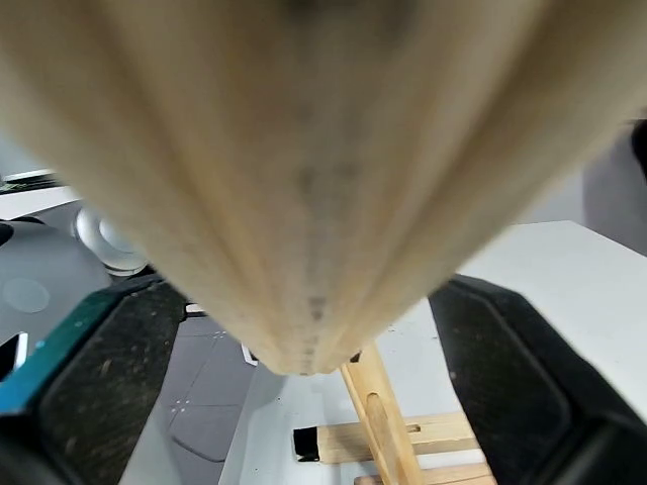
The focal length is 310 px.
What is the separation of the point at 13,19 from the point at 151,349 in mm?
63

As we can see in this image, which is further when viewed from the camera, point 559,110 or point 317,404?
point 317,404

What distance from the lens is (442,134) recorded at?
49 mm

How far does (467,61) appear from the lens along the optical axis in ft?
0.148

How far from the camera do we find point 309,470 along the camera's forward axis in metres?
0.334

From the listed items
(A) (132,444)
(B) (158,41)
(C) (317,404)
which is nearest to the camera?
(B) (158,41)

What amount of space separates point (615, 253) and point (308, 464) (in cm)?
73.4

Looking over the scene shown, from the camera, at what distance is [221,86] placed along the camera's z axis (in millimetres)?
44

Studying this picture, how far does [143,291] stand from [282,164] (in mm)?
48

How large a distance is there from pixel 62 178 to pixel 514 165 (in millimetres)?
74

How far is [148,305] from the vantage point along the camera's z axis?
72mm

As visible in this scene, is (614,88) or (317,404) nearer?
(614,88)

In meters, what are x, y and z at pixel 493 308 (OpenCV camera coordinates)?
(0.035, 0.010, 0.063)

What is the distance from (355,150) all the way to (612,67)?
0.038 meters

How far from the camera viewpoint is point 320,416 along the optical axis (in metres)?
0.390

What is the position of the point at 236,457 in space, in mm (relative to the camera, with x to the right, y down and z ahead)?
(-97, 231, 359)

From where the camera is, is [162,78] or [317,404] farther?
[317,404]

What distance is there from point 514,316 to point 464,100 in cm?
4.1

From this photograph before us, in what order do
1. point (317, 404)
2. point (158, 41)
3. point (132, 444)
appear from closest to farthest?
point (158, 41)
point (132, 444)
point (317, 404)

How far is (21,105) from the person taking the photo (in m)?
0.045

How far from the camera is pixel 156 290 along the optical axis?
75 millimetres

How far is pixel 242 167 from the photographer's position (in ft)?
0.156

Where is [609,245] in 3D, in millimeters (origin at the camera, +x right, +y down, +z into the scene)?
(634, -30, 669)
